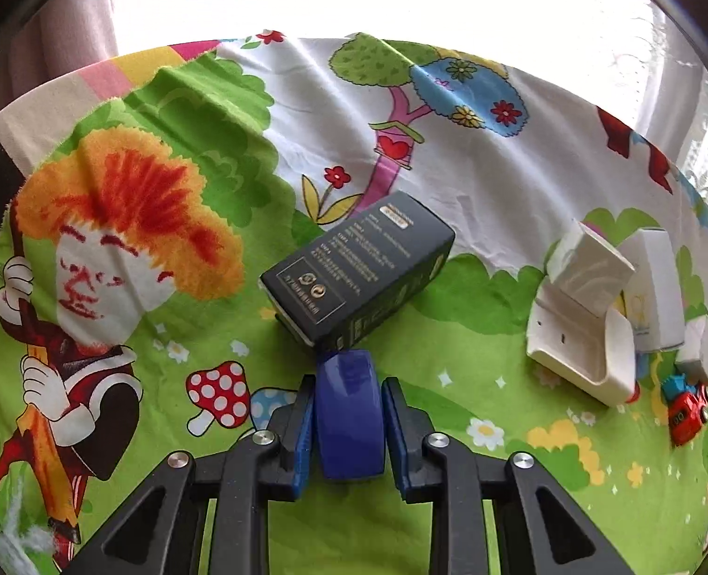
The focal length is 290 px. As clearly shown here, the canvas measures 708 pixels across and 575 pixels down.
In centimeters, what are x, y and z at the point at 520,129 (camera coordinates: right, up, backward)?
(13.0, 12.6, -17.3)

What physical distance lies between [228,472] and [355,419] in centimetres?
4.7

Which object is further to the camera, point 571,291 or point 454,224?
point 454,224

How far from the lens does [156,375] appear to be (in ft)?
0.38

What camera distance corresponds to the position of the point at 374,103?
0.19 metres

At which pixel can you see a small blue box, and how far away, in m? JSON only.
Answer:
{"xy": [349, 420], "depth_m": 0.090}

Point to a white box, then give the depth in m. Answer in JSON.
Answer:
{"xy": [587, 271], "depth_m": 0.124}

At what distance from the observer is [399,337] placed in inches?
5.72

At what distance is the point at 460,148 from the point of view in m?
0.18

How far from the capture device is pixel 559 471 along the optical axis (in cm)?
9.4

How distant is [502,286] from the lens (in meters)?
0.16

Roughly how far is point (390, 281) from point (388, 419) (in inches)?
2.09

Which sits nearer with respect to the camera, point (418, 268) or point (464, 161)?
point (418, 268)

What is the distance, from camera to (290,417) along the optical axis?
0.287 ft

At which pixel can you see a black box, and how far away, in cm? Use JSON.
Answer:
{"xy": [359, 276], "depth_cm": 11.6}

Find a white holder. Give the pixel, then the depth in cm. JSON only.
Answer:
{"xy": [583, 355], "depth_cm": 13.0}

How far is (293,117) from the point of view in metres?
0.17

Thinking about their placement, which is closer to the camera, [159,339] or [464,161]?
[159,339]

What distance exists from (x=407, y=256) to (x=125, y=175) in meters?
0.14

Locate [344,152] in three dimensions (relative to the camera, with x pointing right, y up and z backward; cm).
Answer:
(-0.6, 8.9, -17.6)

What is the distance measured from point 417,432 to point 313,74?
0.780 ft
